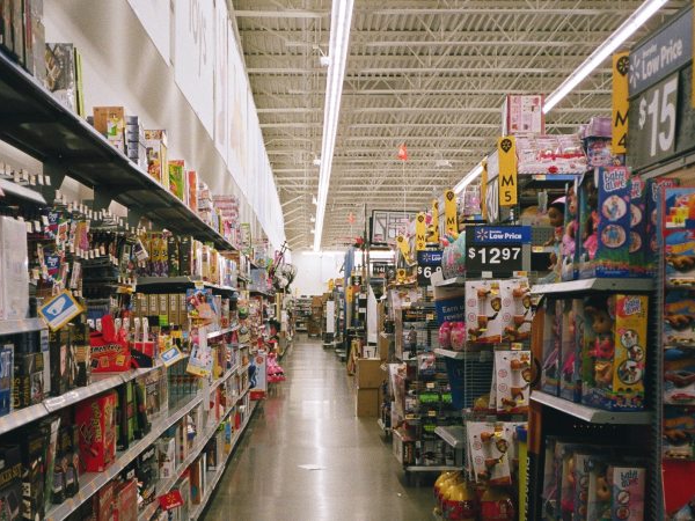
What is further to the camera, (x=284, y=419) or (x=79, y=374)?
(x=284, y=419)

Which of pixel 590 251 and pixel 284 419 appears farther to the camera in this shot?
pixel 284 419

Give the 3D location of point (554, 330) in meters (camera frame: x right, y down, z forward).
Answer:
(0.83, 0.28, 2.63)

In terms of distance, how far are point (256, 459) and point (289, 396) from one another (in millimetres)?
4455

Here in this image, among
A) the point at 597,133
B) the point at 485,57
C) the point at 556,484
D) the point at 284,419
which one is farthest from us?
the point at 485,57

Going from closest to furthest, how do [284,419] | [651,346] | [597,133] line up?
[651,346] < [597,133] < [284,419]

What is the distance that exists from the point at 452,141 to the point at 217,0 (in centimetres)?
1178

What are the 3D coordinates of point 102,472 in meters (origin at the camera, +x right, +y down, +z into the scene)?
(-0.92, 0.80, 2.46)

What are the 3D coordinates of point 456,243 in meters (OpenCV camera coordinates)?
(0.72, -0.11, 4.27)

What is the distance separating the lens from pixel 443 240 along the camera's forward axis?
20.9 ft

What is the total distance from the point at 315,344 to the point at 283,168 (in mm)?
7369

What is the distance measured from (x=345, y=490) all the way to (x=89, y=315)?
3.57m

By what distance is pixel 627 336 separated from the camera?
6.80 ft

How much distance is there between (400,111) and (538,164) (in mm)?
11363

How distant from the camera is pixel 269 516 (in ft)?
16.1

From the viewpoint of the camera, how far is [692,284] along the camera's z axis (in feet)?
6.38

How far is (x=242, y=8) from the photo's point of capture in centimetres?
1089

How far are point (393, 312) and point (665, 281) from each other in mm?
5669

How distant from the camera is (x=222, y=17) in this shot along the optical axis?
798 centimetres

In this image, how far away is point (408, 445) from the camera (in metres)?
5.86

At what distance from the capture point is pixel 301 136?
18405mm

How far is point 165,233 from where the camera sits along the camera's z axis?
4237mm

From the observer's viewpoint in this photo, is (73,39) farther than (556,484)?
Yes
